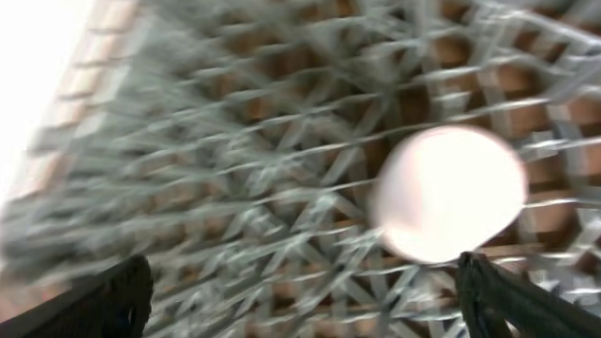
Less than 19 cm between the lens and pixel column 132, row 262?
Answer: Yes
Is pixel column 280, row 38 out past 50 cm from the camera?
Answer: No
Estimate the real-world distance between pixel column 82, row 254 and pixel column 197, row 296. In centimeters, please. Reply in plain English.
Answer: distance from pixel column 82, row 254 to pixel column 197, row 296 is roughly 18.0 cm
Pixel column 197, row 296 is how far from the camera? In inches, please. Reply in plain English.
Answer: In this image, the depth of pixel column 197, row 296 is roughly 13.0 in.
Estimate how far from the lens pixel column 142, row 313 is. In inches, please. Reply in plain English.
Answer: Measured from the camera, pixel column 142, row 313 is 3.5 in away.
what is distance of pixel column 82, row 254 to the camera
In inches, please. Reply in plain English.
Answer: Pixel column 82, row 254 has a depth from the camera of 15.3 in.
